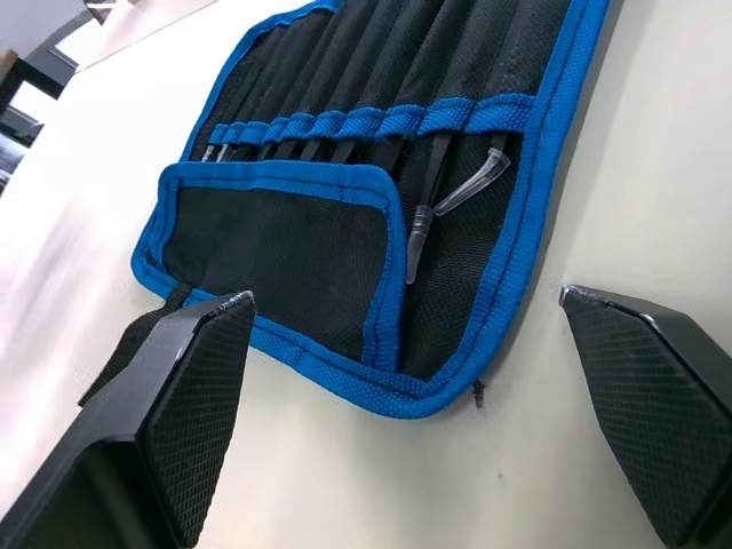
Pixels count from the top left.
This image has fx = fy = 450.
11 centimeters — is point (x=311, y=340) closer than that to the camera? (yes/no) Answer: No.
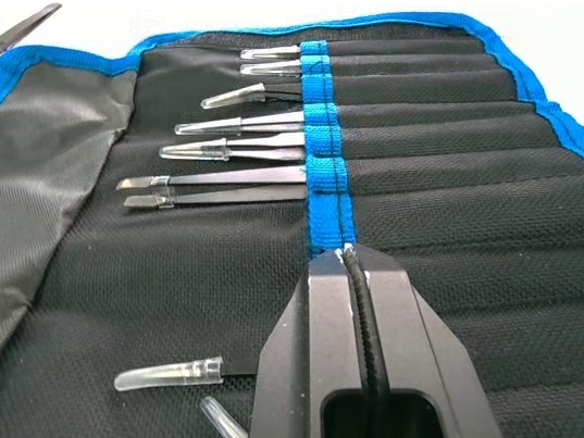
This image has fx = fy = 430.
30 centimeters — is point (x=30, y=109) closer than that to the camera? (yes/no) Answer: Yes.
